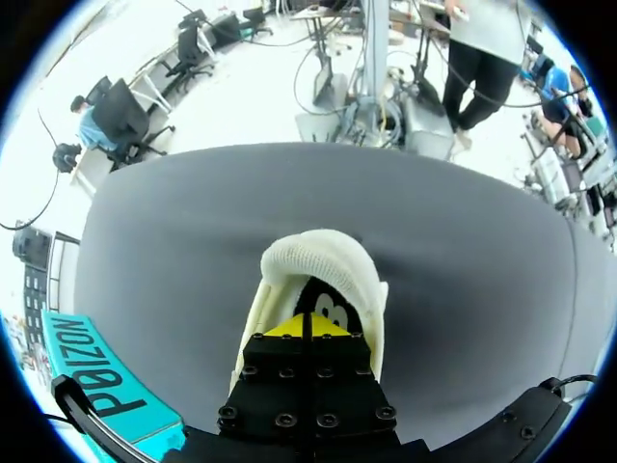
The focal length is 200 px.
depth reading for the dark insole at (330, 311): 4.9 inches.
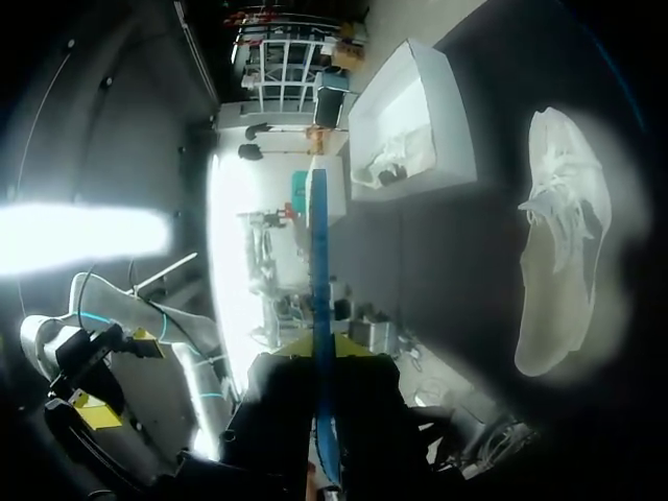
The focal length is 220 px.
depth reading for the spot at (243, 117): 157.3 inches.
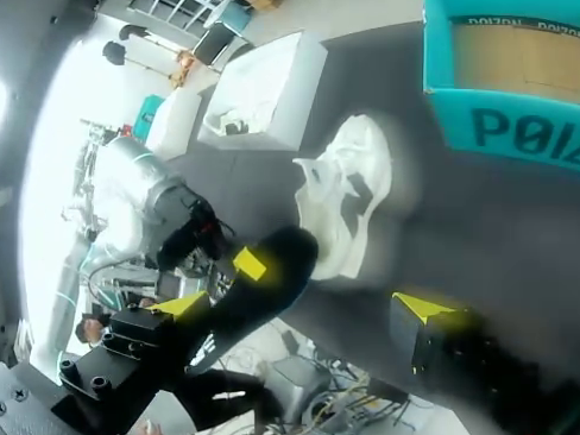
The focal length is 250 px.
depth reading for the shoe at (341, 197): 14.1 inches.
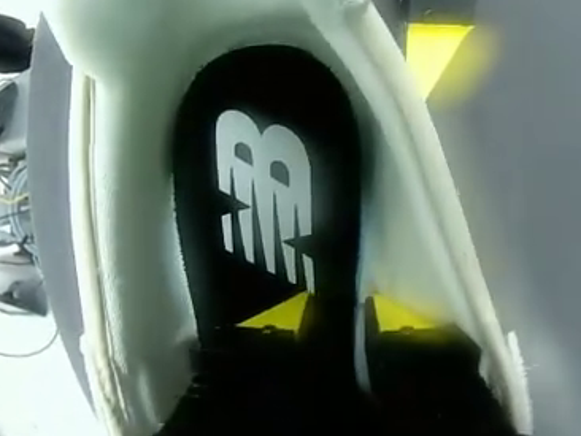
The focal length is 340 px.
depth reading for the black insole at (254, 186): 4.3 inches.
